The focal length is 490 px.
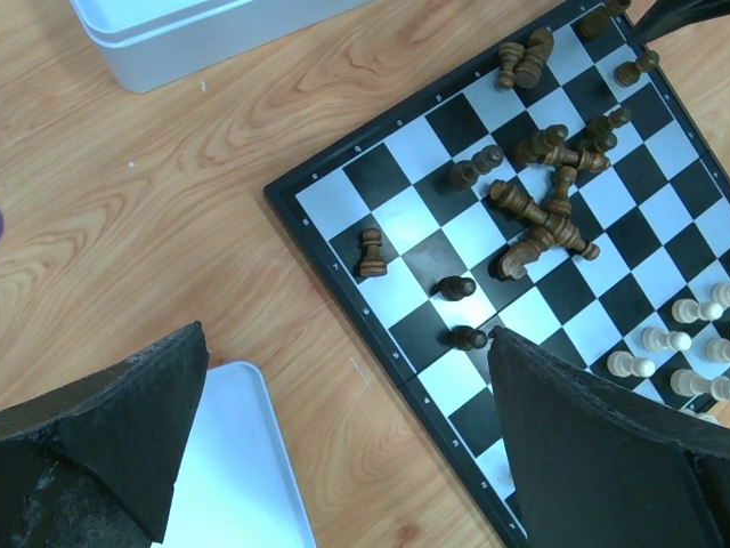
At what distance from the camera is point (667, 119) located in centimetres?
34.7

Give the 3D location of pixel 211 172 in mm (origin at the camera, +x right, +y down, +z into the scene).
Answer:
(-93, -61, 296)

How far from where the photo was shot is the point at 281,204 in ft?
0.95

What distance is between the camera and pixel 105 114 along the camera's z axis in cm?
28.6

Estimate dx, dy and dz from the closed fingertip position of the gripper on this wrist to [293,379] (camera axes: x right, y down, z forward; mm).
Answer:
(-38, 45, 148)

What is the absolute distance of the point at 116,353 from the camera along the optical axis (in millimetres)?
278

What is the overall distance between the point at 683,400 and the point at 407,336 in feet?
0.65

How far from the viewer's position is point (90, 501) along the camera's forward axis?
0.262ft

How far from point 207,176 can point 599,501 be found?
26.9 centimetres

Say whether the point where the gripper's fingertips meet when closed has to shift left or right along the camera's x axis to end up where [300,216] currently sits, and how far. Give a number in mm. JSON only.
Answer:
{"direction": "left", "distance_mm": 33}

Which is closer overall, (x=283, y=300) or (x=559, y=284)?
(x=283, y=300)

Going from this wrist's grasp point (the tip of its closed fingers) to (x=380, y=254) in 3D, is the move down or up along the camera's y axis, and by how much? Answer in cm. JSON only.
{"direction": "up", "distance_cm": 3.0}

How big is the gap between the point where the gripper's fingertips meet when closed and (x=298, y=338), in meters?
0.16

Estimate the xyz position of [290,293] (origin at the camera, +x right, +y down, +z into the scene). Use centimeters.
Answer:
(-4.6, 1.2, 30.1)

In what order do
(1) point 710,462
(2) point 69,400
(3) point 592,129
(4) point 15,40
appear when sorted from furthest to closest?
1. (3) point 592,129
2. (4) point 15,40
3. (2) point 69,400
4. (1) point 710,462

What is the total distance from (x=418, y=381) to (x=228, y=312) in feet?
0.40

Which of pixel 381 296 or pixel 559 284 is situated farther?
pixel 559 284

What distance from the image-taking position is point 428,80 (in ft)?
1.08

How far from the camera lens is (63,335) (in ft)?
0.89

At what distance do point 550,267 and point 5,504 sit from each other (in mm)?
309

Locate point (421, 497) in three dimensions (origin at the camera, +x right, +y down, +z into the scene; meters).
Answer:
(0.035, 0.140, 0.308)

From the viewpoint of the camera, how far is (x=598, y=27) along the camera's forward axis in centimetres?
33.6

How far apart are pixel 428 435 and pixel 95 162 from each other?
0.26 metres

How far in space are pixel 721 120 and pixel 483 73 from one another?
7.95 inches

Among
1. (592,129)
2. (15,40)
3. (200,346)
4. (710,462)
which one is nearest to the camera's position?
(710,462)

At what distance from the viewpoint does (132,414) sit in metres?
0.10
